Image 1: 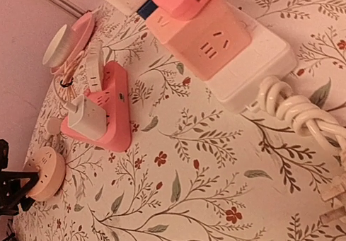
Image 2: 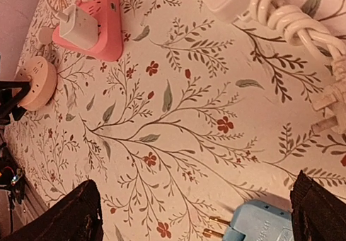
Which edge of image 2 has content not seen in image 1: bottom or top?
bottom

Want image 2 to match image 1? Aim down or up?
up

